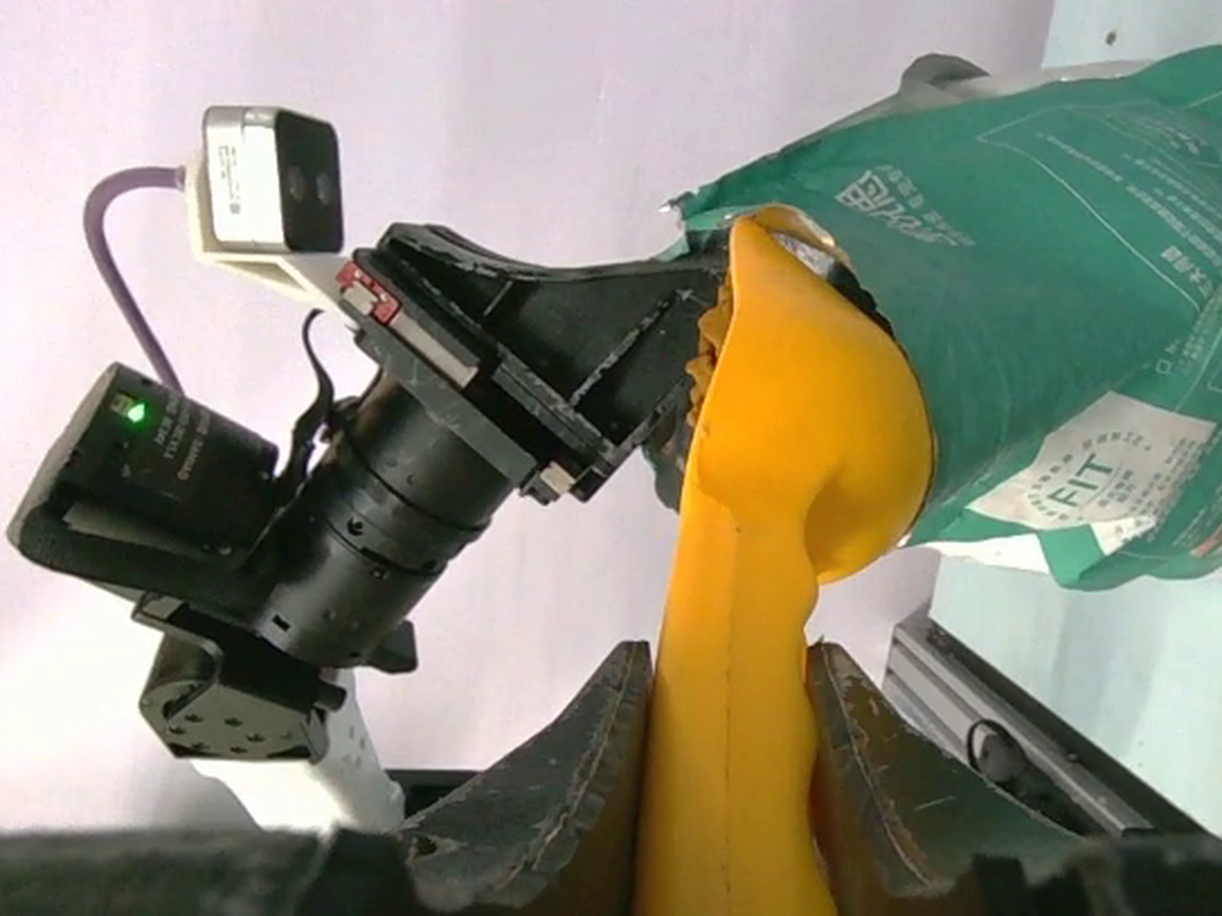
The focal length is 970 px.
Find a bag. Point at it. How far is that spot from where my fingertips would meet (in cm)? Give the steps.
Where the fingertips would meet: at (735, 656), depth ≈ 14.9 cm
Bag: at (1099, 235), depth ≈ 24.0 cm
Forward = object depth - fingertip depth = 24.0 - 14.9 = 9.1 cm
Right of the fingertips ≈ 9.0 cm
Down from the fingertips ≈ -9.4 cm
Distance = √(forward² + right² + down²) = √(9.1² + 9.0² + (-9.4)²) = 15.9 cm
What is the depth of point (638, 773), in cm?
10.2
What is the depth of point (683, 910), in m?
0.097
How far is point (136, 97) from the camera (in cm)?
65.2
